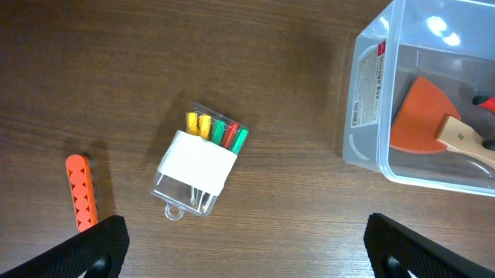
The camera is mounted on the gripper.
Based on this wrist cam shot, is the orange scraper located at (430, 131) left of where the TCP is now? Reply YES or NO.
NO
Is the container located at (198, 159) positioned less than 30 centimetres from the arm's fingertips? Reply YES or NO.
YES
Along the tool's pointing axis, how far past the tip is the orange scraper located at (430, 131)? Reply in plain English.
Something like 21.3 centimetres.
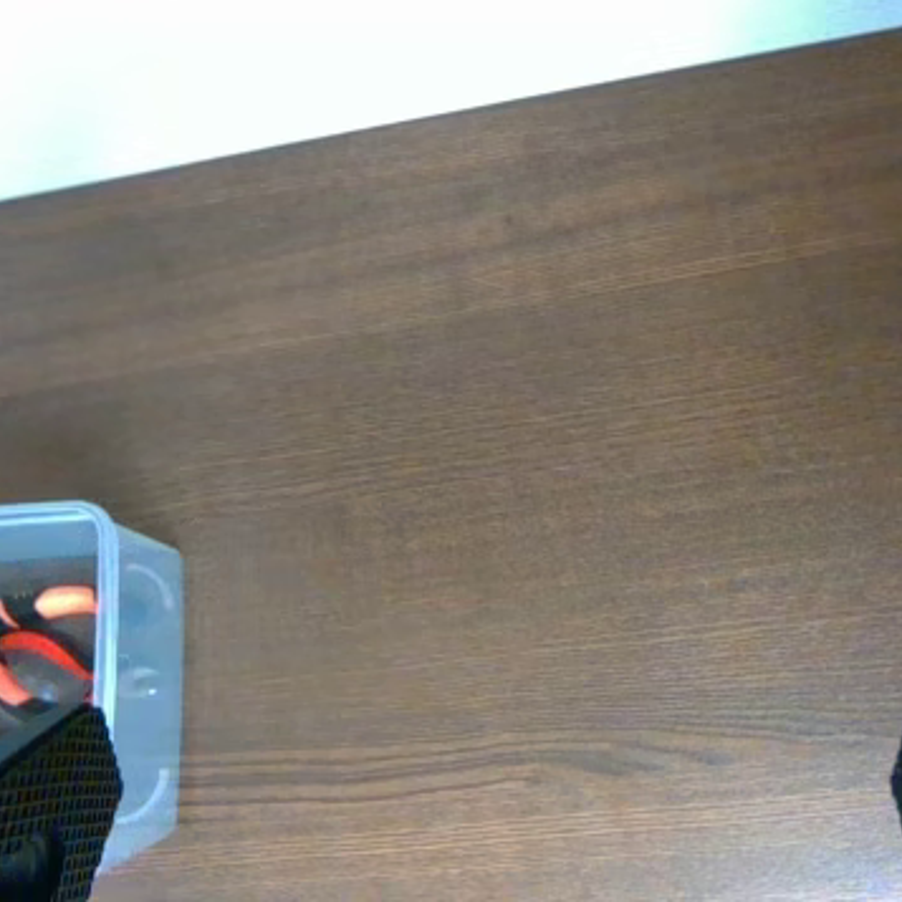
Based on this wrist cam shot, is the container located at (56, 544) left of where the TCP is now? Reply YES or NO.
YES
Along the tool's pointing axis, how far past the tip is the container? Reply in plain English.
Something like 32.4 centimetres.
